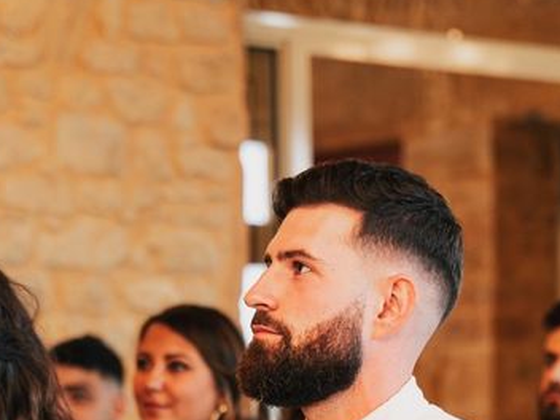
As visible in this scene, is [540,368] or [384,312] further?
[540,368]

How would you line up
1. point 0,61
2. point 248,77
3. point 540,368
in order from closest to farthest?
point 0,61 → point 248,77 → point 540,368

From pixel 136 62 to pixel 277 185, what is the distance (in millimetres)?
2734

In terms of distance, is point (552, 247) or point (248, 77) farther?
point (552, 247)

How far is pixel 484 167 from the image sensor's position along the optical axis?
875 centimetres

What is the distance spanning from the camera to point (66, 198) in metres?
5.28

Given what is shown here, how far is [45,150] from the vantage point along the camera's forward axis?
207 inches

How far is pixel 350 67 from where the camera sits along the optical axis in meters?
9.34

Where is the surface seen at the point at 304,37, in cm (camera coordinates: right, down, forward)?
(9, -63, 619)

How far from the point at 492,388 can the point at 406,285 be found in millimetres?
6245

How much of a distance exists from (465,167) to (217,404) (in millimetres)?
4707

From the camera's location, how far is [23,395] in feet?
10.4

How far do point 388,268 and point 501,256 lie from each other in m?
6.18

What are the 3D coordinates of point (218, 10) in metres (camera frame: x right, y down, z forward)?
(-0.20, -0.66, 5.60)

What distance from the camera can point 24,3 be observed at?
5.24 meters

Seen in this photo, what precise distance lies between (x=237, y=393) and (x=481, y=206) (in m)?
4.59

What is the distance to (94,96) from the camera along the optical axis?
17.6 feet

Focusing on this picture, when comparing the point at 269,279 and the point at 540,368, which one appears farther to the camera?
the point at 540,368

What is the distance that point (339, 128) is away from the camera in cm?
928

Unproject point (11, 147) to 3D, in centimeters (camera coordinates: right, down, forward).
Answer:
(-82, -19, 518)

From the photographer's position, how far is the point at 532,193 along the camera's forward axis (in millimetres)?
8843

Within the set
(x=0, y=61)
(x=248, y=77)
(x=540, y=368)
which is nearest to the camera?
(x=0, y=61)

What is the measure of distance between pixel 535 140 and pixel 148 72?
3857 millimetres
